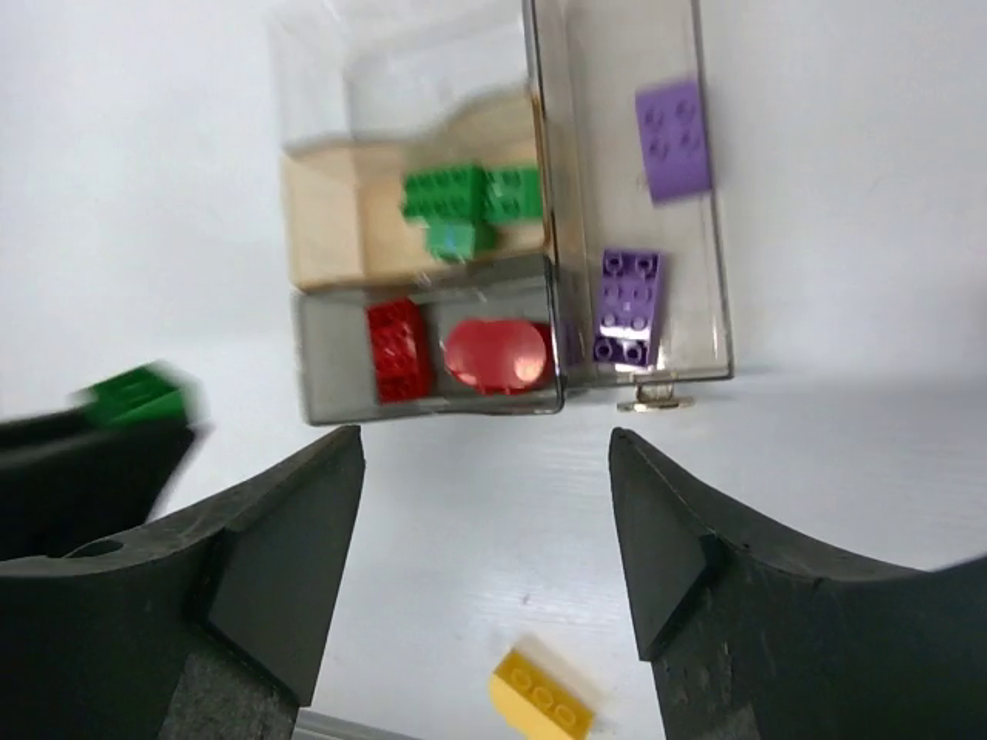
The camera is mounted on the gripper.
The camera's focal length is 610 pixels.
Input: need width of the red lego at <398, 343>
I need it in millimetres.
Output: 35 mm
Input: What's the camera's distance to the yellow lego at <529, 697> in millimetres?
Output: 351 mm
